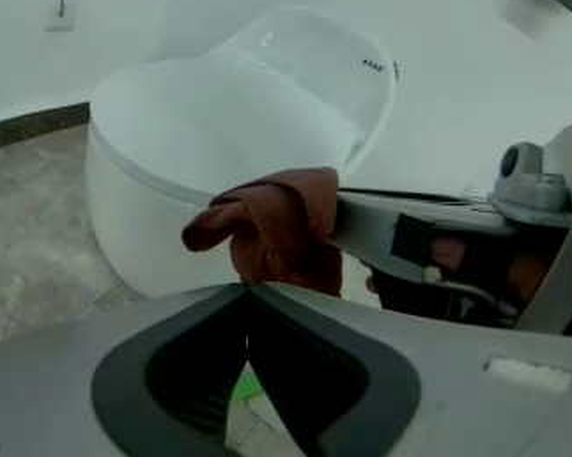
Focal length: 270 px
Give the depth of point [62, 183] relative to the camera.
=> 604 millimetres
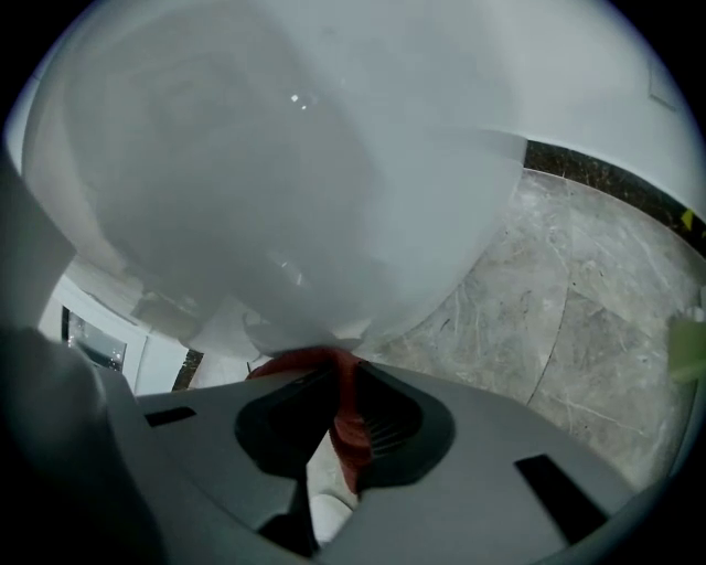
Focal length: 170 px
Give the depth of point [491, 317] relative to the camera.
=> 237 millimetres
